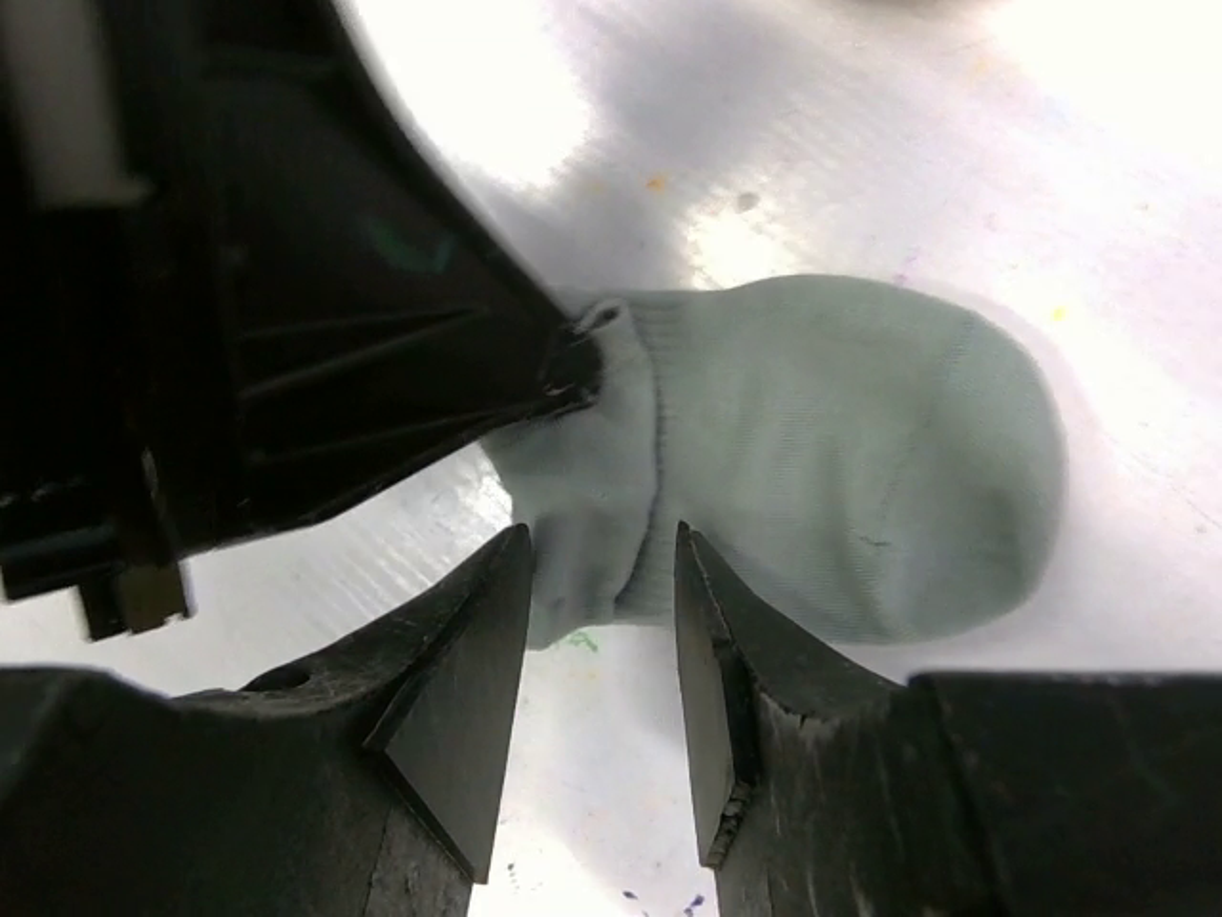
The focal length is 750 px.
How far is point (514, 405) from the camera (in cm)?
14.7
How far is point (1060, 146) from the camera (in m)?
0.151
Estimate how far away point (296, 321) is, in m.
0.103
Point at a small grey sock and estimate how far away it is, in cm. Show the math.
Location: (850, 430)
Opposite edges: (493, 463), (1060, 457)
Size in the image = sqrt((1060 - 493)^2 + (463 - 457)^2) = 567 px
Real size: about 12.0 cm
Distance from the camera = focal length * real size / size in the image = 750 * 12.0 / 567 = 15.9 cm
